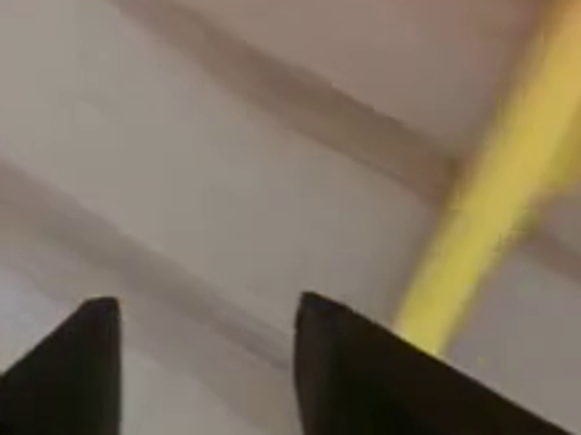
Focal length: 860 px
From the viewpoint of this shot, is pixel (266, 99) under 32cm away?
yep

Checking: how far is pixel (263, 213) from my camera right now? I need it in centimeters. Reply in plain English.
The range from the camera to pixel (263, 213) is 16.4cm.

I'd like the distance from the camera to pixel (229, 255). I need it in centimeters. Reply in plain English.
The distance between the camera and pixel (229, 255) comes out to 16.8cm.

